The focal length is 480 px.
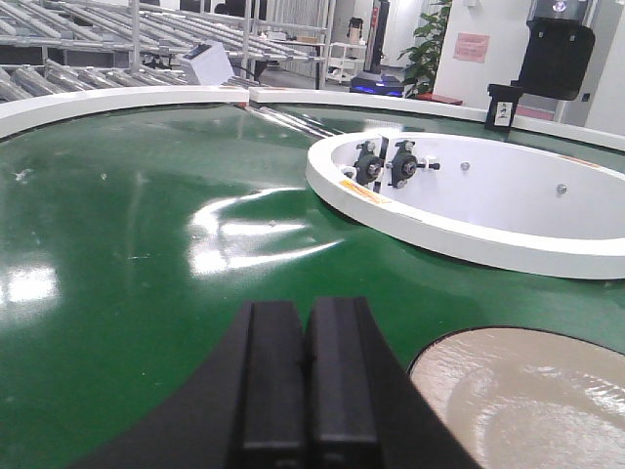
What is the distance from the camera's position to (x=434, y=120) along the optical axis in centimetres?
147.1

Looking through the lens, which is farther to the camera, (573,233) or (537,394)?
(573,233)

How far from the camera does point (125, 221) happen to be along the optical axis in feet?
1.814

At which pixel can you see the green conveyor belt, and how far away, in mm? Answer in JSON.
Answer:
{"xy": [128, 225], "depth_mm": 545}

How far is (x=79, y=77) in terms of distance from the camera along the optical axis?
1.536m

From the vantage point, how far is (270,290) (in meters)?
0.449

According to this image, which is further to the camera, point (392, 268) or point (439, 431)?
point (392, 268)

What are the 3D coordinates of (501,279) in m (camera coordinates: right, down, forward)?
(0.213, 0.070, 0.517)

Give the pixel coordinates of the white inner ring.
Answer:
[459, 235]

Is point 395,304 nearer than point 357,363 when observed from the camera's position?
No

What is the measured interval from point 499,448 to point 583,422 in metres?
0.066

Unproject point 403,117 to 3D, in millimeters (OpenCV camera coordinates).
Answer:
(309, -290, 1455)

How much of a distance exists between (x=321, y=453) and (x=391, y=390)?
0.018 metres

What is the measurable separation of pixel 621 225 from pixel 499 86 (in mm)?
704

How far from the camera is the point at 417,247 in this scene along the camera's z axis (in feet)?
1.873

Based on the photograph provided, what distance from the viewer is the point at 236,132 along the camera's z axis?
3.323ft

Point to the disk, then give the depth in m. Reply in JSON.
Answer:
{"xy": [532, 401], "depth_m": 0.313}

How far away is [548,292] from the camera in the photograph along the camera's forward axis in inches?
19.85

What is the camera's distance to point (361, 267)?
1.679 ft

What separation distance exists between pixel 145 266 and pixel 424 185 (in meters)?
0.739
